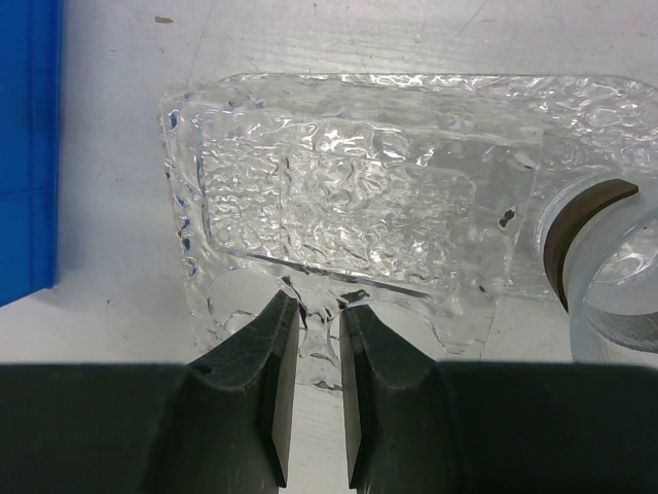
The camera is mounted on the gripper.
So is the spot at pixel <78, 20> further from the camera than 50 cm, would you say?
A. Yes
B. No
B

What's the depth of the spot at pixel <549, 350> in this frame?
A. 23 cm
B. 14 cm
A

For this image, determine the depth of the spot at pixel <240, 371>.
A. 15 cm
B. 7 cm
B

